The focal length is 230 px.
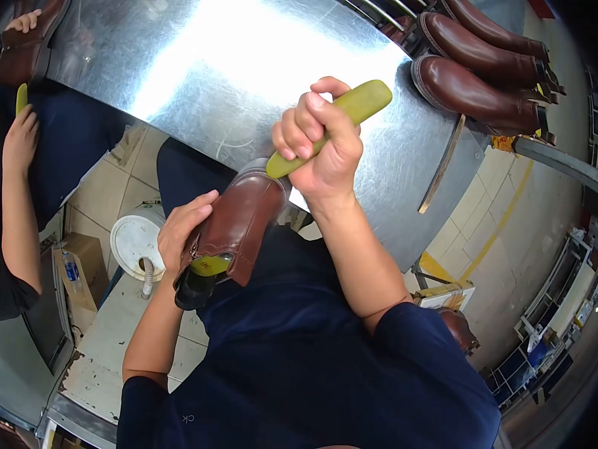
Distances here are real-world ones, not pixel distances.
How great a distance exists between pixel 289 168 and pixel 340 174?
0.190 ft

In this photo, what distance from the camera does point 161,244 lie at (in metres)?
0.246

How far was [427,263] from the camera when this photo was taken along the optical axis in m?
1.474

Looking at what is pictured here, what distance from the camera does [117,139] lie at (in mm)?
372

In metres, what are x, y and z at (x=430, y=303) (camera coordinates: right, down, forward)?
(0.415, 0.239, 0.601)

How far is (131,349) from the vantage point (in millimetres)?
267

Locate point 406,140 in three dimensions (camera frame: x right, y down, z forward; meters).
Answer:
(0.166, -0.129, 0.307)

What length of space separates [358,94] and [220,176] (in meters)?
0.291

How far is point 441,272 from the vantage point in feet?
4.882

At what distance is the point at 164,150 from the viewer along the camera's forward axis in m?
0.380

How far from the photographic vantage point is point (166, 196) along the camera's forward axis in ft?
1.306

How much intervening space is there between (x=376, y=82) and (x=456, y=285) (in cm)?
75.3

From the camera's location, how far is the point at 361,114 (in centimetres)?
20.1

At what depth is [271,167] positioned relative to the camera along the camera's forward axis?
24.9 cm

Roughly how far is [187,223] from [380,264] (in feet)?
0.805

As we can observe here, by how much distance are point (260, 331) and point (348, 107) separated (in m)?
0.305

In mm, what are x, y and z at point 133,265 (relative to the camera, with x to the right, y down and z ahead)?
(-691, 171, 767)

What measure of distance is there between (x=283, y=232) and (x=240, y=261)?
0.303 metres
